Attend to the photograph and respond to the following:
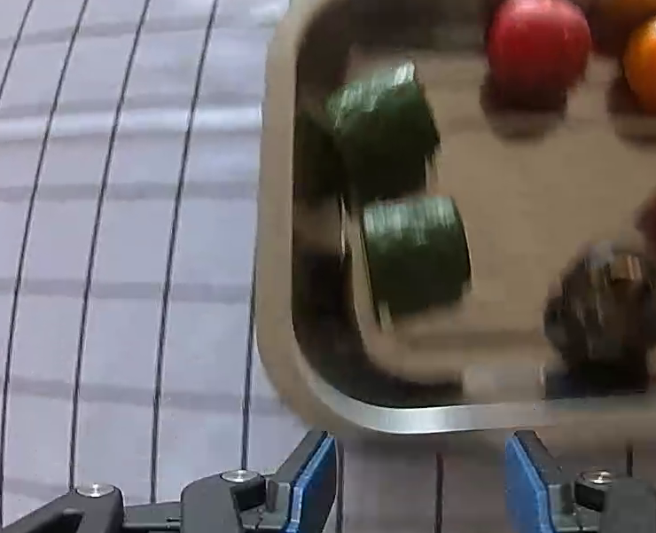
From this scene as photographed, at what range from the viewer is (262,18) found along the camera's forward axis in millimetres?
285

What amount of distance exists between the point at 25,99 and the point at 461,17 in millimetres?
205

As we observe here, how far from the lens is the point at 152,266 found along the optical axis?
258 mm

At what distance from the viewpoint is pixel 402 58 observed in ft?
0.87

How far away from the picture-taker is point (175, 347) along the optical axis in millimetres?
248

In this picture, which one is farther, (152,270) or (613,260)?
(152,270)

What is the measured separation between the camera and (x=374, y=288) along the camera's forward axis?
0.22 metres

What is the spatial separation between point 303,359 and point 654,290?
0.399ft

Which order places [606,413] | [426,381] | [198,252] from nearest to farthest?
[606,413]
[426,381]
[198,252]

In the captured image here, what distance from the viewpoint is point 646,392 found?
0.726 feet

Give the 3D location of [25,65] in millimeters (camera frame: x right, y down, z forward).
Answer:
(-154, -100, 295)

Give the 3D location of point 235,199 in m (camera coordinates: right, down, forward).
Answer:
(-0.037, -0.027, 0.262)

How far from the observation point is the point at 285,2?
0.939 ft

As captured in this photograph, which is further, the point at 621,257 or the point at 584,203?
the point at 584,203

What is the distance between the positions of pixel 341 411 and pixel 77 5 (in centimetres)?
24.2

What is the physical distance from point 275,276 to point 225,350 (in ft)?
0.15

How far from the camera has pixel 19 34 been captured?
301 mm

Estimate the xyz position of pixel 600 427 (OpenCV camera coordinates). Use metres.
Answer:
(0.085, 0.051, 0.191)

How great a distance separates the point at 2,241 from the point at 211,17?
5.43 inches

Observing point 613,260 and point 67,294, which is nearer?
point 613,260

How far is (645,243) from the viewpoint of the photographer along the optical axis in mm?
239

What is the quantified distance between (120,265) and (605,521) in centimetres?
22.0

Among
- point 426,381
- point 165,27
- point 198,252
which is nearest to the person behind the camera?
point 426,381
